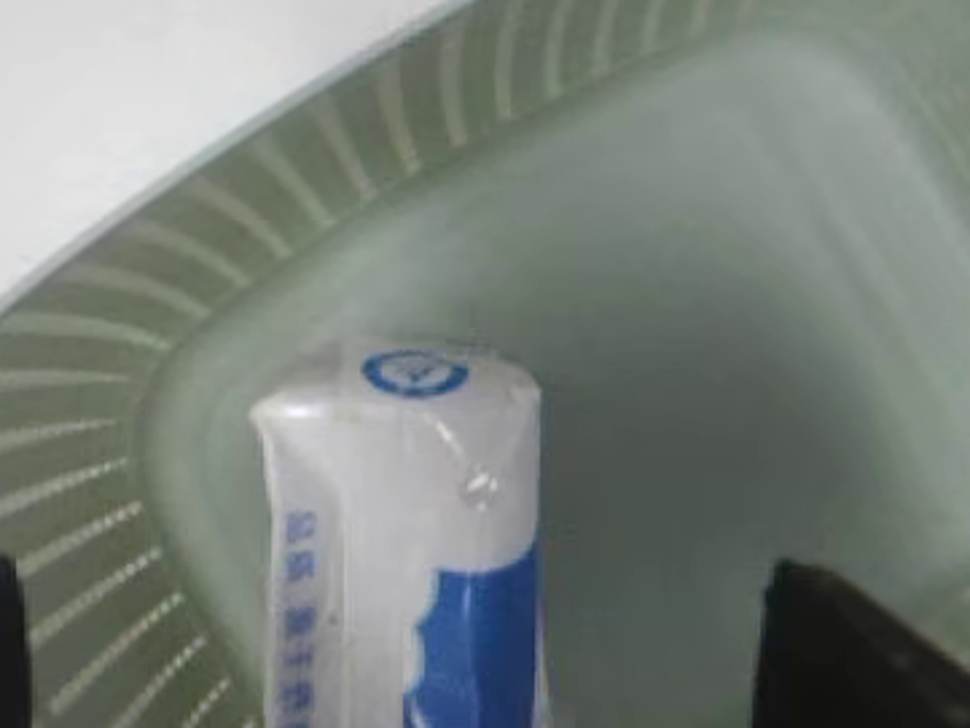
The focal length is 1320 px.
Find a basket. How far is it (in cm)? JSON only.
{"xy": [794, 28], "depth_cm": 26.6}
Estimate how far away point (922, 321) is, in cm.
27.2
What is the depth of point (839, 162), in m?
0.272
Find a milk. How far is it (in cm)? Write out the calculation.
Location: (399, 619)
Endpoints: (271, 614), (539, 612)
Size in pixels = √((539 − 271)² + (614 − 612)²) = 268 px
Physical size ≈ 3.5 cm
Depth = focal length × physical size ÷ size in pixels = 1320 × 3.5 ÷ 268 = 17.2 cm
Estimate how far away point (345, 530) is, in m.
0.172
